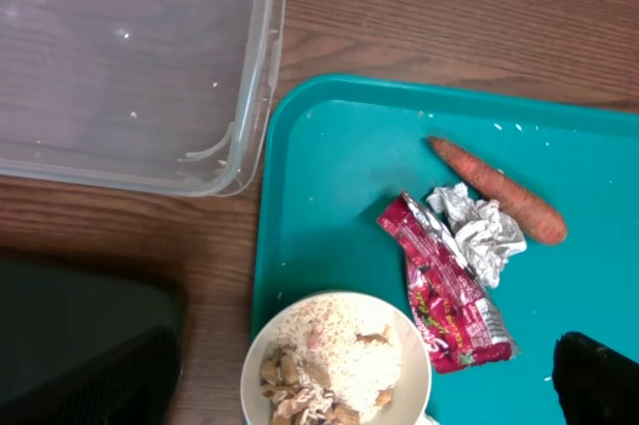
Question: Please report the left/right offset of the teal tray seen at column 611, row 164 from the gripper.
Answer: Right: 19.9 centimetres

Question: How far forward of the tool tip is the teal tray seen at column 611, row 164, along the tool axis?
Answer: ~23.4 centimetres

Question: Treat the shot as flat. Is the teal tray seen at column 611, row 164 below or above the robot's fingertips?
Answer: Above

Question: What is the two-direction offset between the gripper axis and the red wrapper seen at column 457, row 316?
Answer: Right: 6.2 centimetres; down: 11.4 centimetres

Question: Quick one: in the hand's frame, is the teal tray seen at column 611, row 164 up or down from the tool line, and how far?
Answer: Down: 3.5 centimetres

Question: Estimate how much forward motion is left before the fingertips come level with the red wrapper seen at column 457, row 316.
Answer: ~14.0 centimetres

